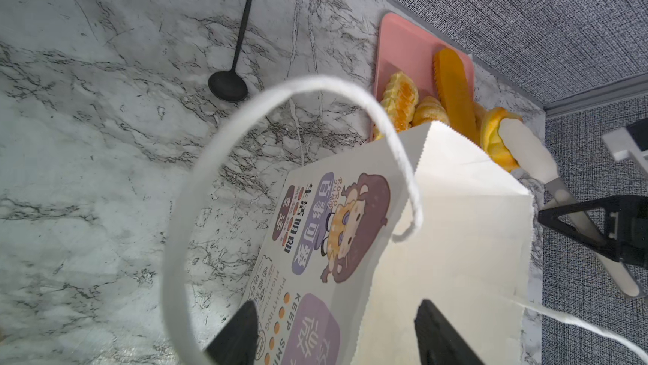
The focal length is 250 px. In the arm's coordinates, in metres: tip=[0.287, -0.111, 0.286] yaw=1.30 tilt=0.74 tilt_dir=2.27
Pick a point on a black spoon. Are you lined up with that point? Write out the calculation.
Black spoon: pixel (229, 86)
Where the gripper would land if lowered straight down: (237, 238)
Gap right in the picture: about -0.021 m
Gap up in the picture: about 0.190 m
Picture right, in the arm's axes = (cos(yaw), sin(yaw)) = (cos(1.30), sin(1.30)) = (0.267, 0.964)
Picture up, in the arm's axes = (-sin(yaw), cos(yaw)) = (-0.964, 0.267)
Move = gap right * picture right + gap up * picture up = -0.021 * (0.267, 0.964) + 0.190 * (-0.964, 0.267) = (-0.189, 0.030) m
Goal = tip + move = (0.287, -0.111) + (-0.189, 0.030) = (0.098, -0.081) m
Distance to move = sqrt((-0.189)^2 + 0.030^2) = 0.191 m
Lined up (within 0.02 m)? 0.191 >= 0.02, so no
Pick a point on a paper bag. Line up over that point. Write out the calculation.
Paper bag: pixel (452, 252)
Where the gripper would land if lowered straight down: (237, 238)
Gap right in the picture: about 0.142 m
Gap up in the picture: about 0.002 m
Picture right, in the arm's axes = (cos(yaw), sin(yaw)) = (cos(1.30), sin(1.30)) = (0.267, 0.964)
Picture up, in the arm's axes = (-sin(yaw), cos(yaw)) = (-0.964, 0.267)
Move = gap right * picture right + gap up * picture up = 0.142 * (0.267, 0.964) + 0.002 * (-0.964, 0.267) = (0.036, 0.137) m
Goal = tip + move = (0.287, -0.111) + (0.036, 0.137) = (0.323, 0.026) m
Distance to move = sqrt(0.036^2 + 0.137^2) = 0.142 m
Lined up before the move (within 0.02 m)? 0.142 >= 0.02, so no
